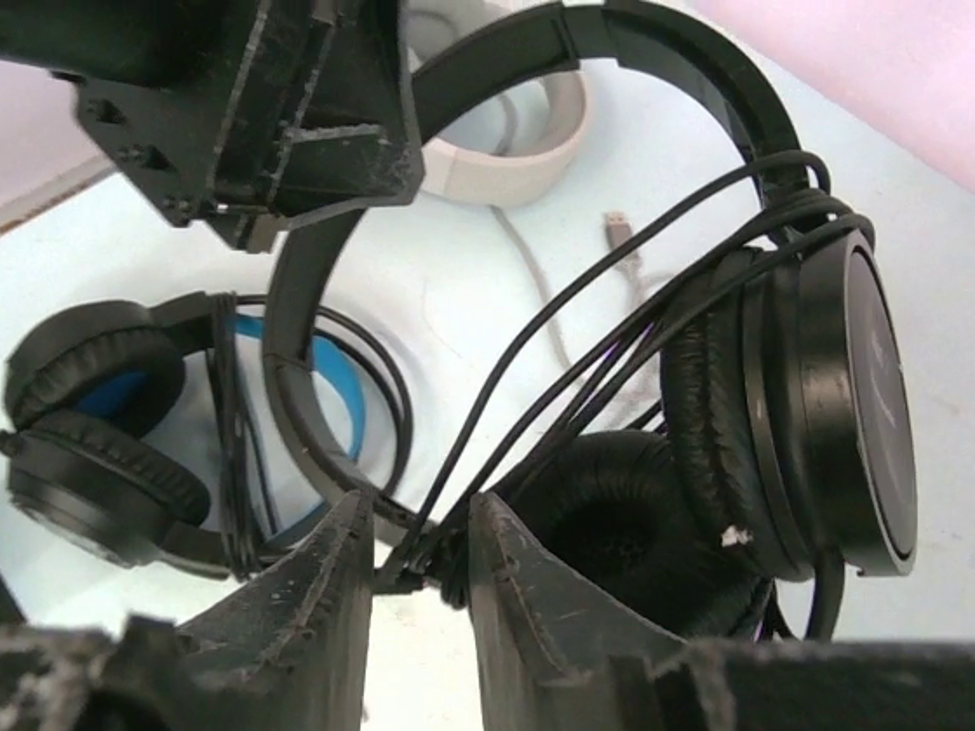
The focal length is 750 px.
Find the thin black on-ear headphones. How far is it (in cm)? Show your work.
Location: (94, 366)
Edge pixels: (107, 302), (188, 572)
Span in the image = √((188 − 107)² + (572 − 302)²) = 282 px
True span ≈ 15.1 cm
Depth = focal length × true span / span in the image = 750 × 15.1 / 282 = 40.2 cm
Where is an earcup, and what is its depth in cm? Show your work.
Location: (75, 430)
Edge pixels: (46, 415), (209, 508)
Span in the image = √((209 − 46)² + (508 − 415)²) = 188 px
True span ≈ 9.3 cm
Depth = focal length × true span / span in the image = 750 × 9.3 / 188 = 37.1 cm
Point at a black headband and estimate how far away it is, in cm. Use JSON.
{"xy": [664, 44], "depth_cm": 17.9}
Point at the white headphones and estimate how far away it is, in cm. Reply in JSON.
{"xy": [505, 181], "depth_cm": 51.0}
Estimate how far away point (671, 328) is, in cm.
14.3
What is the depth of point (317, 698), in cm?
8.0
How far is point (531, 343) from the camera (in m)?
0.503
